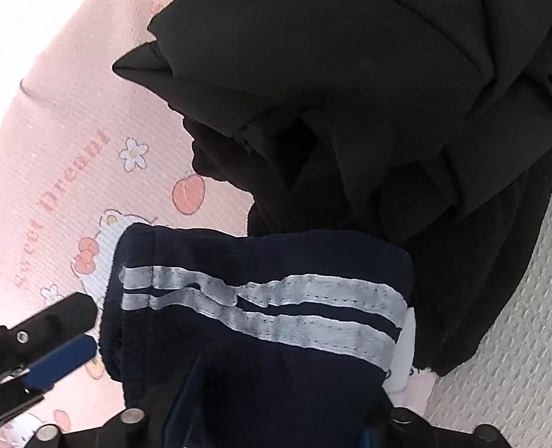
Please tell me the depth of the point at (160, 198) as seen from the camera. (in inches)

18.5

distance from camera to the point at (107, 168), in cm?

42.9

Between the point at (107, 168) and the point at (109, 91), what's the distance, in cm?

12.8

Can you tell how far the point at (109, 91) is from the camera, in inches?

15.6

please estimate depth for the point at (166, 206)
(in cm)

47.6

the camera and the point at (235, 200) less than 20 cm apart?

no

